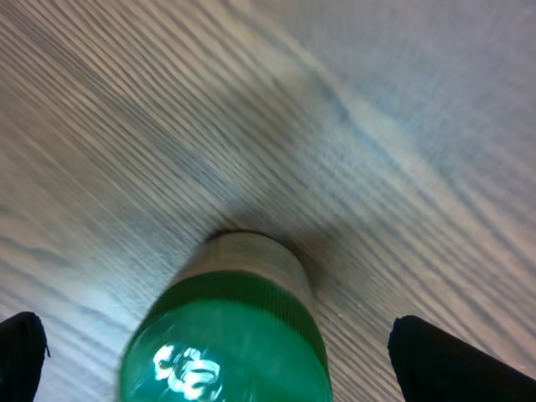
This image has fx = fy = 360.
Input: Hey, is the green-capped bottle within 0.7 inches of your fingertips right now? Answer yes or no.
Output: yes
